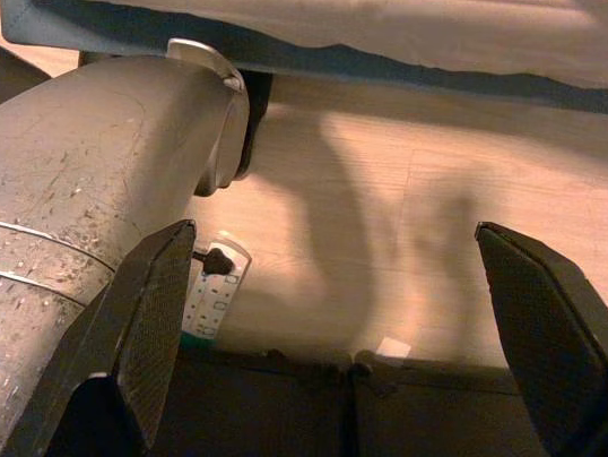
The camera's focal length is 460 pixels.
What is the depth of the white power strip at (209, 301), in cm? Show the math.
Real span ≈ 15.5 cm
Endpoints: (194, 337), (235, 242)
Span in the image = √((235 − 194)² + (337 − 242)²) = 103 px
Distance from the camera = focal length × real span ÷ span in the image = 460 × 15.5 ÷ 103 = 69.2 cm
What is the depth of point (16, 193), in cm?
12.0
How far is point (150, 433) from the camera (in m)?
0.08
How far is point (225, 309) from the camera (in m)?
0.67
